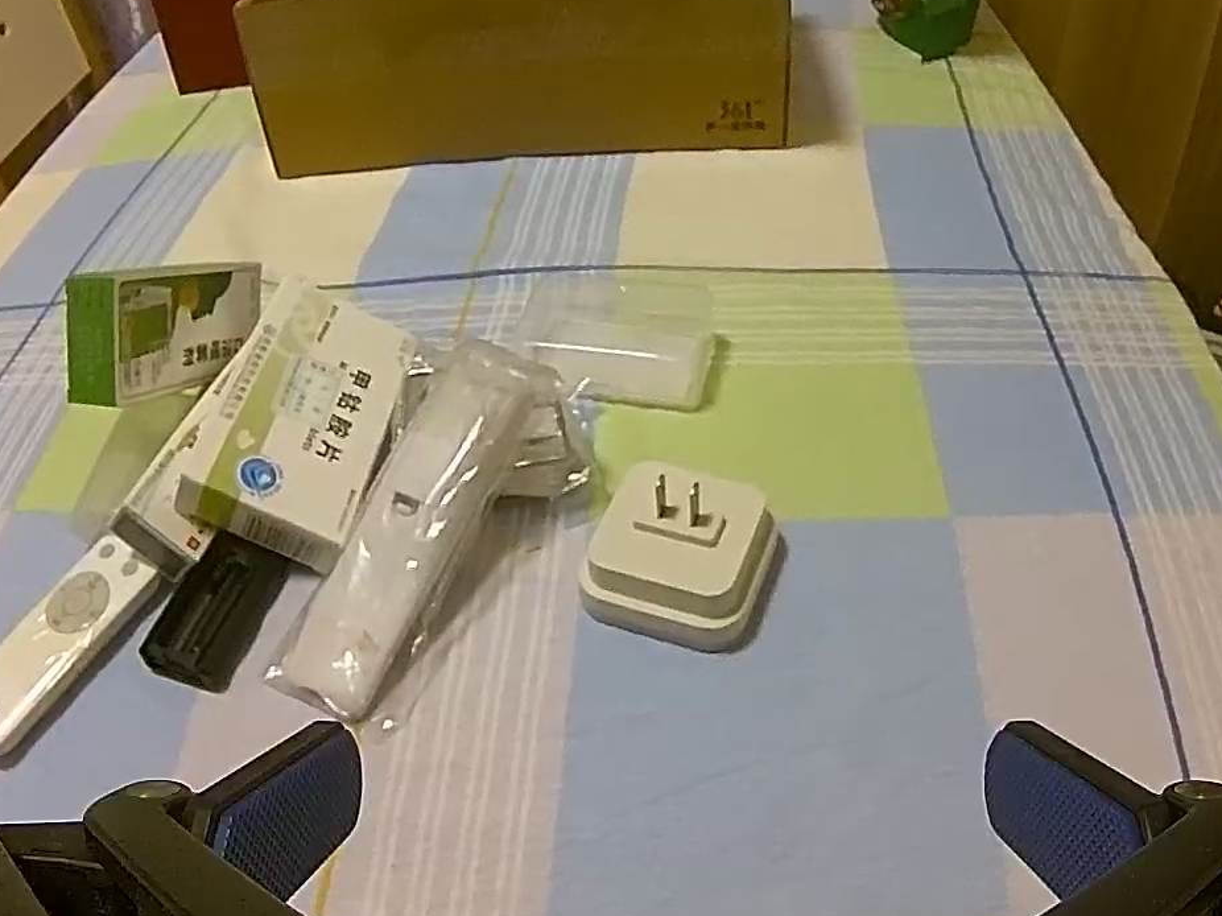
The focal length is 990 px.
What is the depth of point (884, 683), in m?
0.341
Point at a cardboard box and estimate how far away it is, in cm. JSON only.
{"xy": [605, 11], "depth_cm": 52.0}
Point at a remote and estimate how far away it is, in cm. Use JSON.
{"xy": [56, 642], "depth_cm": 34.1}
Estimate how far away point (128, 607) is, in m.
0.357
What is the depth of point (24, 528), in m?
0.401
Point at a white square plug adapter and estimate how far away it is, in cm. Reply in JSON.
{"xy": [685, 547], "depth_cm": 34.9}
